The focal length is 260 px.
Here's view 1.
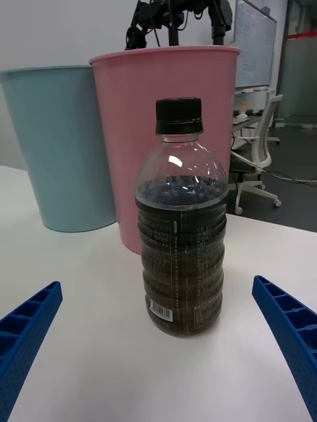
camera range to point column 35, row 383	7.3 inches
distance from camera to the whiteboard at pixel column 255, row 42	131.5 inches
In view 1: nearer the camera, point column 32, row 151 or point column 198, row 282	Point column 198, row 282
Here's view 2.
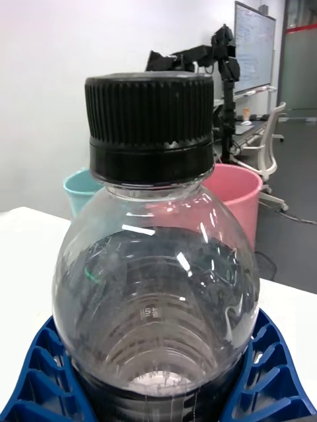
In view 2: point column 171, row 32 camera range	92.2 inches
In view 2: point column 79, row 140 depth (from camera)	69.7 inches
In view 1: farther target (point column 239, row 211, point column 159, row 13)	Point column 239, row 211
